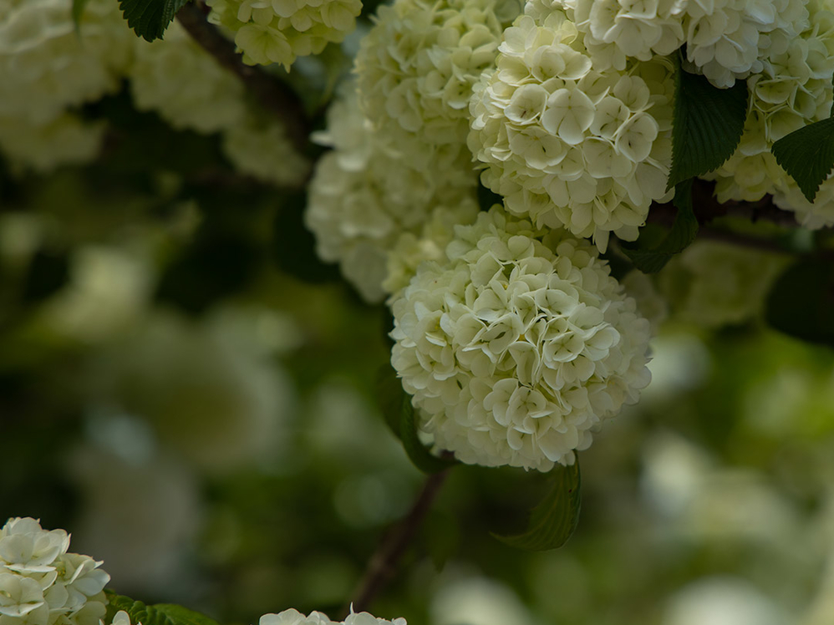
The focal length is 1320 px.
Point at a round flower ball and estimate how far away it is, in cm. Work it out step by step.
Pixel: (517, 343)
Opposite edges: (423, 264), (603, 418)
Size in the image = sqrt((603 - 423)^2 + (418 - 264)^2) = 237 px
Physical size: about 7.2 cm
Distance = focal length * physical size / size in the image = 1320 * 7.2 / 237 = 40.1 cm
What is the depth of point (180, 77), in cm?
54.6
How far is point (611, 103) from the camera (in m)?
0.393
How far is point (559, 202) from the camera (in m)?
0.402
